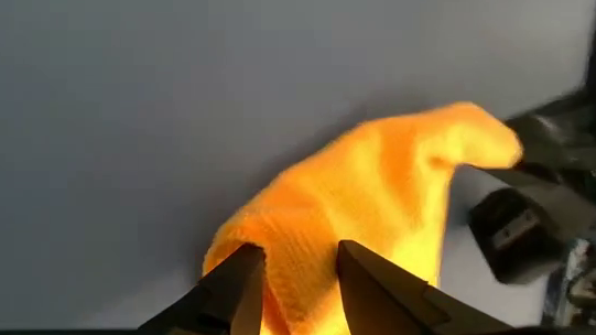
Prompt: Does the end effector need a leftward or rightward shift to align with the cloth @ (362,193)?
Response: right

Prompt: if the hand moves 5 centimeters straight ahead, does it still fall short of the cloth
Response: No.

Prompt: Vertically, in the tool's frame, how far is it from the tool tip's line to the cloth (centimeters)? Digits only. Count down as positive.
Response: -0.8

